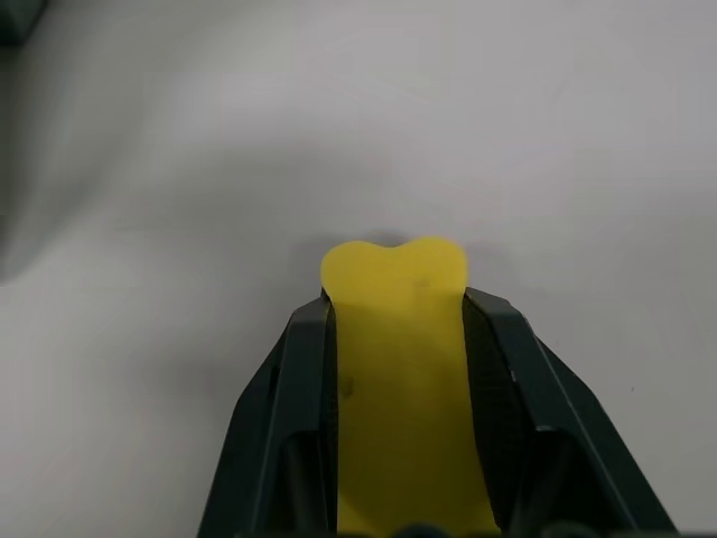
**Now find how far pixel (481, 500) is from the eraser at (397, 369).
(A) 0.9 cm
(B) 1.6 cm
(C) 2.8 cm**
(C) 2.8 cm

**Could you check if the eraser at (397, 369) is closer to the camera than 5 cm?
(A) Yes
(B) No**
(B) No

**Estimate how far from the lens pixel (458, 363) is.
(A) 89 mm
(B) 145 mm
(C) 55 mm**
(A) 89 mm

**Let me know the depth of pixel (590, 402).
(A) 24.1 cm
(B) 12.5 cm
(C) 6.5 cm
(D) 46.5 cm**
(C) 6.5 cm

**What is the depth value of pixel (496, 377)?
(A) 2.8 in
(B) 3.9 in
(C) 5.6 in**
(A) 2.8 in

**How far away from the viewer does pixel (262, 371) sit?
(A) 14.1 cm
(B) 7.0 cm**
(B) 7.0 cm

